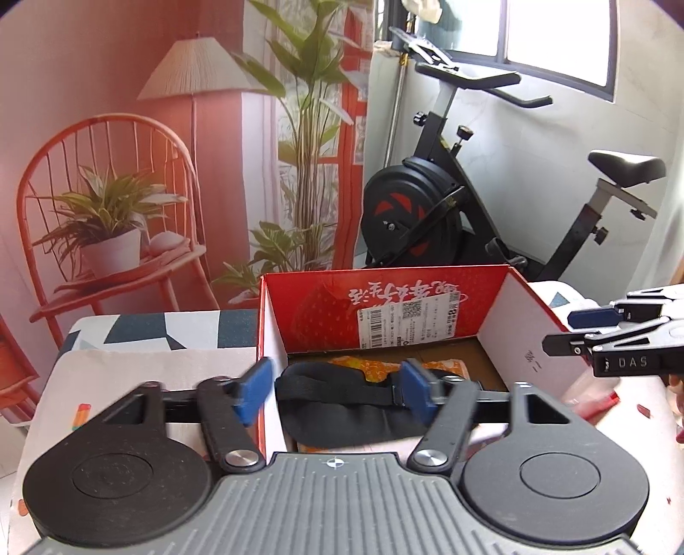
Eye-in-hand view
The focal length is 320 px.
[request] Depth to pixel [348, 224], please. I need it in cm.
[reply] 98.6 centimeters
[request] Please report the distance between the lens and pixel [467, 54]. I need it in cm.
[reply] 104.4 centimeters
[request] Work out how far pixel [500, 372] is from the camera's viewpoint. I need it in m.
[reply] 0.369 meters
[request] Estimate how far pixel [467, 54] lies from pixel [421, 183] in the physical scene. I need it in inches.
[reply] 28.6 inches
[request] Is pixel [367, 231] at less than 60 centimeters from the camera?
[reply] No
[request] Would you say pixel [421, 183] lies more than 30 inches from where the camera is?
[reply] Yes
